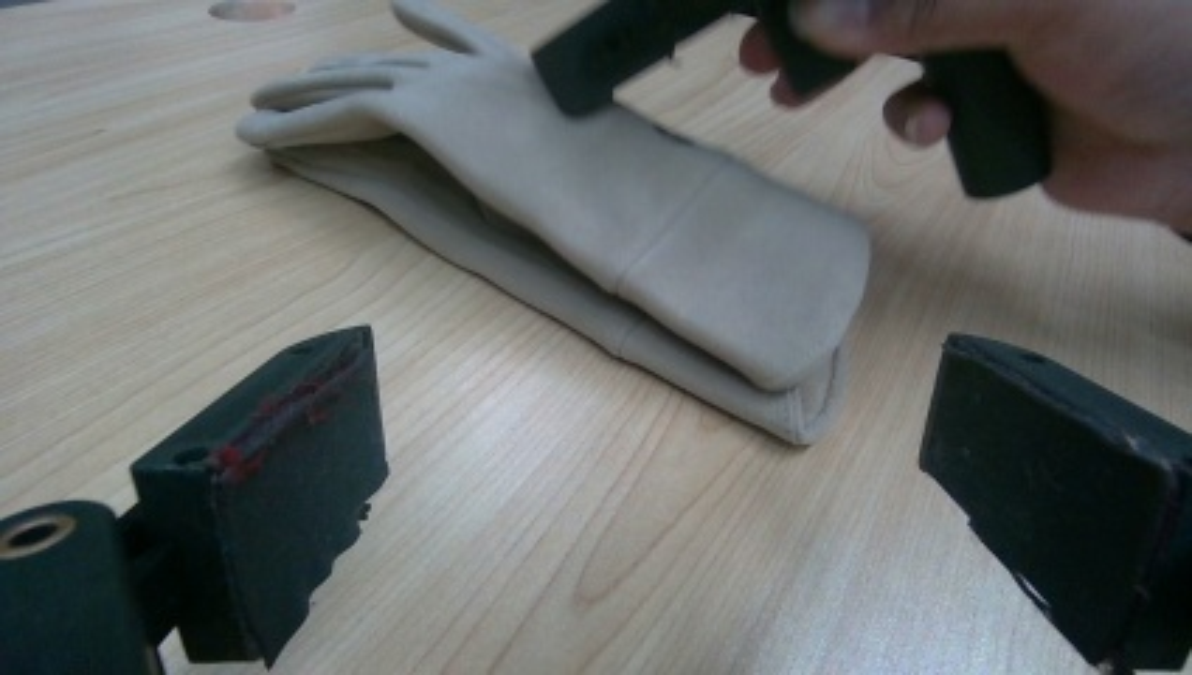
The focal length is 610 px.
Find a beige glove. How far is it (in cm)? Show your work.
Position in the image: (692, 237)
Endpoints: (520, 297), (615, 112)
Span in pixels = √((615 − 520)² + (297 − 112)²) = 208 px
Physical span ≈ 6.6 cm
Depth = focal length × physical span ÷ span in pixels = 610 × 6.6 ÷ 208 = 19.4 cm
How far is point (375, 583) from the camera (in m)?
0.130
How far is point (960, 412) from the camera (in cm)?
8.5
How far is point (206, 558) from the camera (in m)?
0.060
